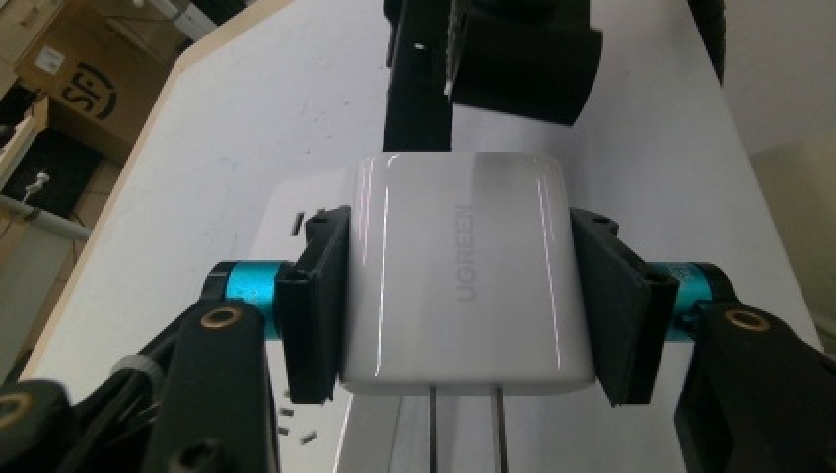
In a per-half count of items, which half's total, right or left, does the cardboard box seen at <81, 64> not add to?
right
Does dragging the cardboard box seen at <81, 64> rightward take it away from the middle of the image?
no
